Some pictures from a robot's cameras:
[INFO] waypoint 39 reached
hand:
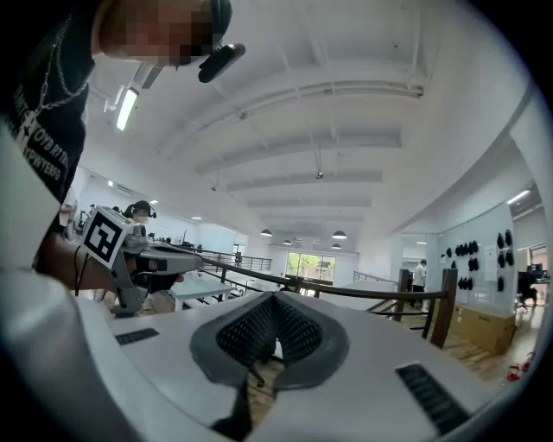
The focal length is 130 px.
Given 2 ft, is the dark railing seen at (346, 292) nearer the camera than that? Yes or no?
no
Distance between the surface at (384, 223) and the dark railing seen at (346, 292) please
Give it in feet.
10 ft
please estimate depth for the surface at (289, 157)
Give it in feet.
10 ft
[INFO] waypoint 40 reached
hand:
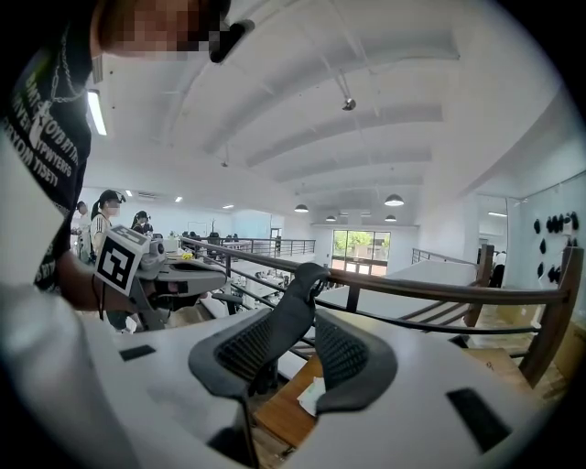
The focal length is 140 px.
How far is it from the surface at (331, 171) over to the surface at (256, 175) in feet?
9 ft
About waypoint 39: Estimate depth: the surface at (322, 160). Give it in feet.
10 ft
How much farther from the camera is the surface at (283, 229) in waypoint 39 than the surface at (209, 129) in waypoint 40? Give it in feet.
15 ft
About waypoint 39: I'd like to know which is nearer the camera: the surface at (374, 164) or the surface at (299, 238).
the surface at (374, 164)
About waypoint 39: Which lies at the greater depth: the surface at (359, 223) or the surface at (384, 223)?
the surface at (359, 223)
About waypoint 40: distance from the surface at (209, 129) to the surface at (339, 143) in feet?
11 ft
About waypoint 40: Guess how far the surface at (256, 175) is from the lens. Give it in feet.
16 ft
